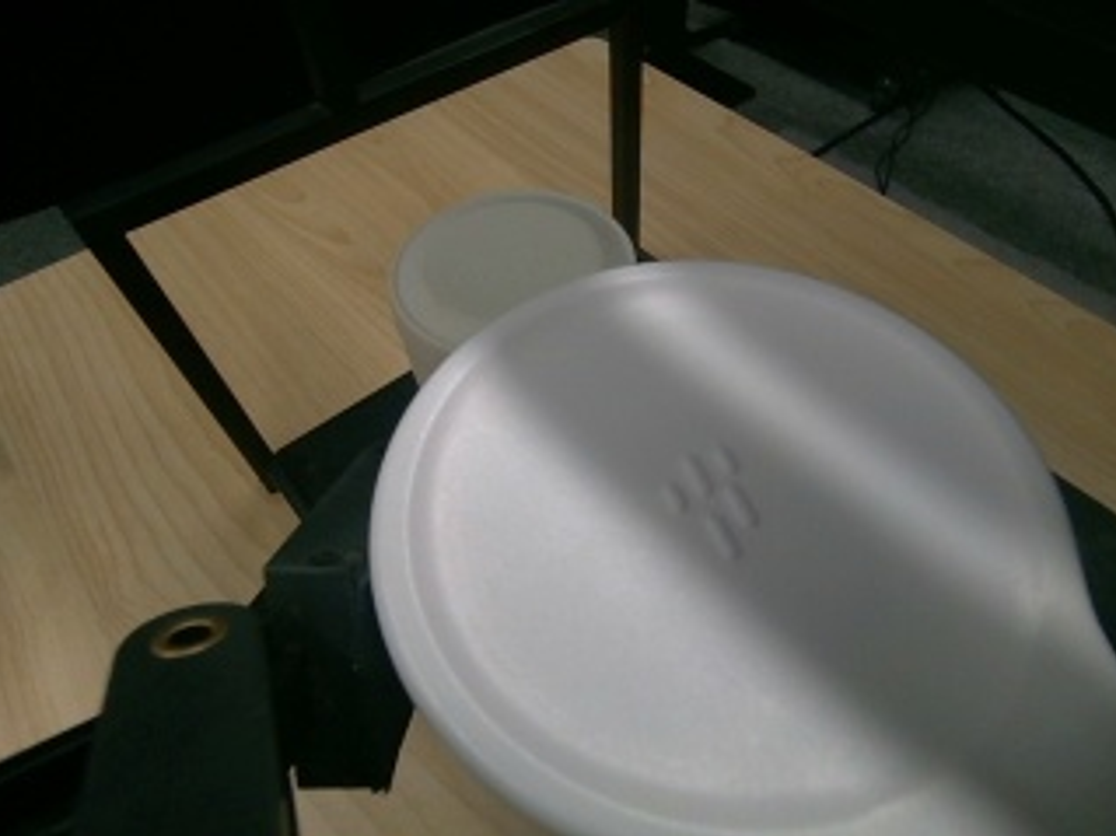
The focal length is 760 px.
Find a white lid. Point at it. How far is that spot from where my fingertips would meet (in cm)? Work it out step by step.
Where the fingertips would meet: at (667, 478), depth: about 11.2 cm
White lid: at (739, 627), depth: about 6.5 cm
Forward = object depth - fingertip depth = 6.5 - 11.2 = -4.7 cm
Right of the fingertips: about 0.3 cm
Down from the fingertips: about 0.9 cm
Straight-line distance = sqrt(forward^2 + right^2 + down^2) = sqrt((-4.7)^2 + 0.3^2 + 0.9^2) = 4.8 cm
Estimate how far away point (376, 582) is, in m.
0.07
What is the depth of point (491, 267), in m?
0.17
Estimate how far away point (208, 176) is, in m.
0.22
